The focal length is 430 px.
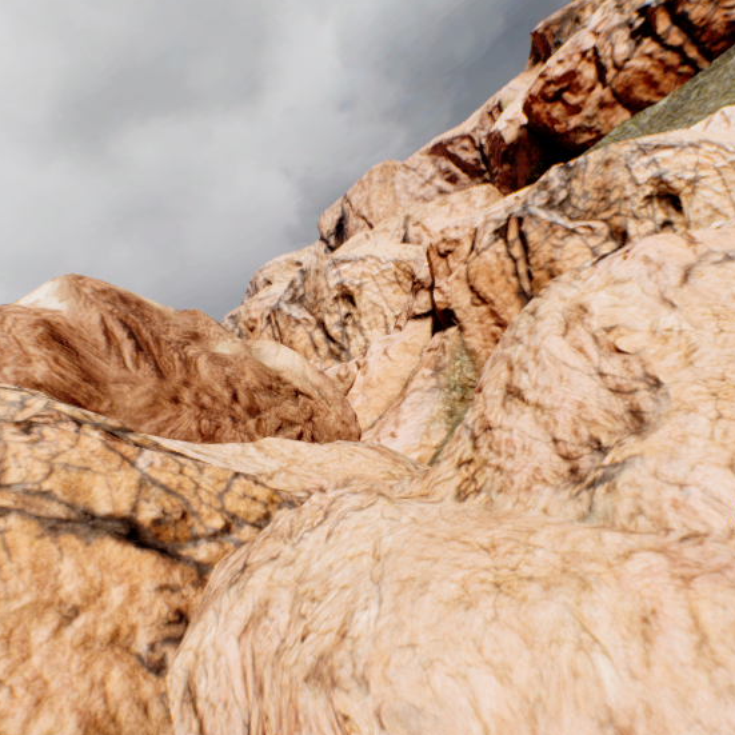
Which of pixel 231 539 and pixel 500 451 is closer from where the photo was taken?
pixel 500 451

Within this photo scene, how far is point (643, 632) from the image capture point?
2885mm

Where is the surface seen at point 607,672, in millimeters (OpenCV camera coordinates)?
(1579, 2017, 2754)

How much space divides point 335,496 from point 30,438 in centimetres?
531

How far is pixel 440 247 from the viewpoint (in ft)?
87.6

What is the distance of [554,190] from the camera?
21.5m

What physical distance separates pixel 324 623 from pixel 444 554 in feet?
4.70

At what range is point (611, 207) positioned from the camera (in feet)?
61.8

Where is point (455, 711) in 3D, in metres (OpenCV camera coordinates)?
(0.64, 2.50, 2.99)

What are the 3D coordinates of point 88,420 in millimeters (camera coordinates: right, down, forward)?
(-5791, 1121, 8665)

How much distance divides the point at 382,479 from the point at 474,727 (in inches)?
445

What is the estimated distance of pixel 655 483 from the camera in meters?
4.17

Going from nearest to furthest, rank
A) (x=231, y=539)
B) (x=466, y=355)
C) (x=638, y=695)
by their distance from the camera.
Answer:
(x=638, y=695), (x=231, y=539), (x=466, y=355)

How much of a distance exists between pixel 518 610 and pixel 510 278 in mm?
20033

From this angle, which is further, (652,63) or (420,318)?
(652,63)

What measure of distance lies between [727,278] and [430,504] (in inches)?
182

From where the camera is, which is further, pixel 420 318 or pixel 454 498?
pixel 420 318

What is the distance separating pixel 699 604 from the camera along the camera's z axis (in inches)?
115

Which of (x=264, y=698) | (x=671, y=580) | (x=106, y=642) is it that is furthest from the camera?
(x=106, y=642)

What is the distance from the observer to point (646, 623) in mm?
2927

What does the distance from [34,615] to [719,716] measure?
22.7ft

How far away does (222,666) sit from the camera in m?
5.00

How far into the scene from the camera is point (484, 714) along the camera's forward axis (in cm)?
294
